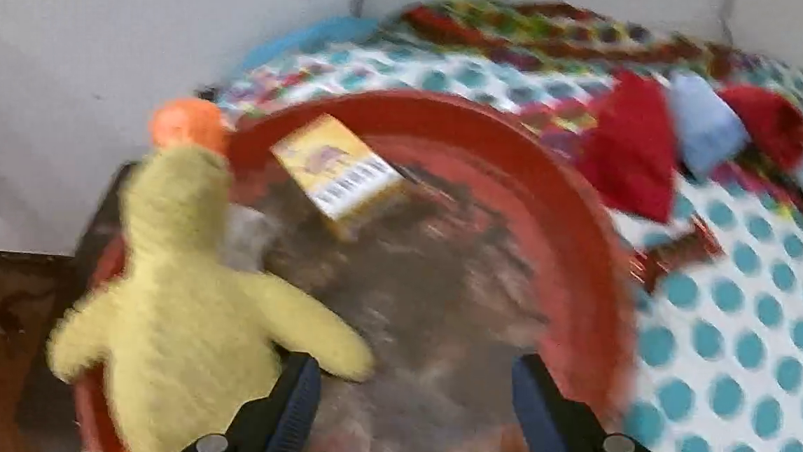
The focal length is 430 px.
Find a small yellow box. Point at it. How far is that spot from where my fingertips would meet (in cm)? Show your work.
Where the fingertips would meet: pixel (414, 356), depth ≈ 13.1 cm
Small yellow box: pixel (342, 176), depth ≈ 26.3 cm
Ahead = object depth − fingertip depth = 26.3 − 13.1 = 13.2 cm
Right of the fingertips ≈ -4.5 cm
Down from the fingertips ≈ -7.7 cm
Distance = √(ahead² + right² + down²) = √(13.2² + (-4.5)² + (-7.7)²) = 15.9 cm
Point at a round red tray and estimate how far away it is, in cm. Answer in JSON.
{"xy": [570, 211], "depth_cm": 23.6}
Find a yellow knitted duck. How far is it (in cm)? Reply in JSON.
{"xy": [192, 295], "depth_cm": 17.9}
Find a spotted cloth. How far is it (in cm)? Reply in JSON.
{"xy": [766, 365], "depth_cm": 18.2}
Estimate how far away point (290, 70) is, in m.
0.36
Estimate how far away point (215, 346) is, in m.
0.17
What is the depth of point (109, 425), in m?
0.19
